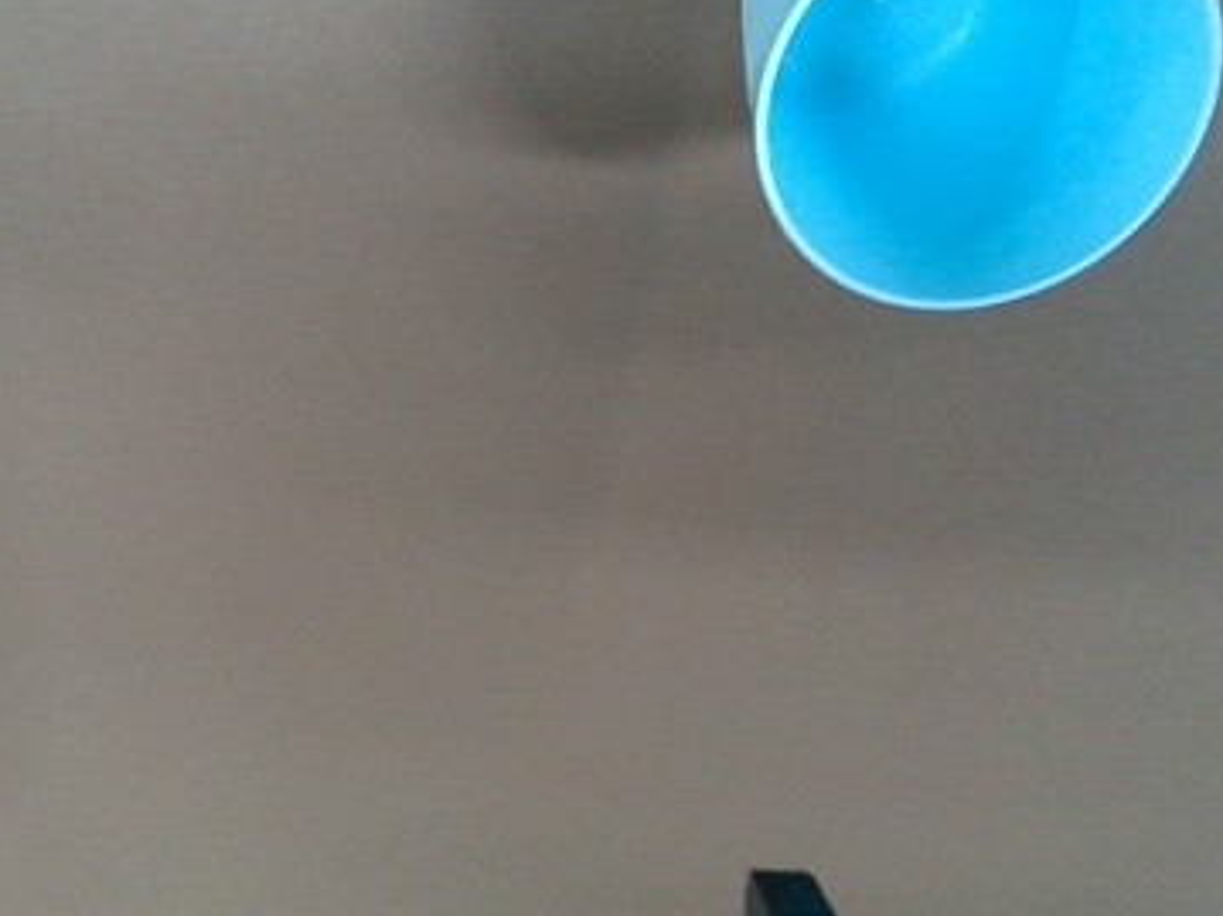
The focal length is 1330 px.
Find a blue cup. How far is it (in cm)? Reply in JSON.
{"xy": [986, 49], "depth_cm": 28.9}
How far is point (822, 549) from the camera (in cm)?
38.0
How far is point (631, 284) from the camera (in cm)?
33.4
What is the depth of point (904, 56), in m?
0.301
